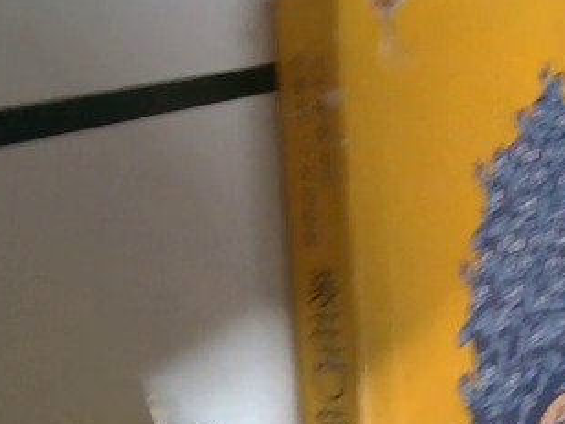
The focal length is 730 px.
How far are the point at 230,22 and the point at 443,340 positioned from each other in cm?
5.9

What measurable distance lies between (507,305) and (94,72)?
0.264ft

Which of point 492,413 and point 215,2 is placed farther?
point 492,413

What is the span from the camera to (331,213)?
0.324ft

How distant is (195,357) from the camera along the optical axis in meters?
0.100

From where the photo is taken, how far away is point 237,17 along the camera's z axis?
0.317 ft

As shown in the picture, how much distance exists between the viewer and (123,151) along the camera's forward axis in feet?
0.290

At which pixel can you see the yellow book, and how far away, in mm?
(534, 257), 130 mm

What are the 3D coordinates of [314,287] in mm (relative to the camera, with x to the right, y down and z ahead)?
(5, 11, 105)

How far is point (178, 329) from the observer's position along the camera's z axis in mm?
97

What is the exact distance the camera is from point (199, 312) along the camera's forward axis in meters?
0.099

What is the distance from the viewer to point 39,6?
80 millimetres

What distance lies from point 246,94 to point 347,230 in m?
0.023

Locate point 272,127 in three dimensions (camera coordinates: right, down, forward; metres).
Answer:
(-0.001, -0.012, 0.103)

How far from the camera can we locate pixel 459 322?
11.7 cm

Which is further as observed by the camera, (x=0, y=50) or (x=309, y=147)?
(x=309, y=147)

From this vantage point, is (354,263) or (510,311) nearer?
(354,263)
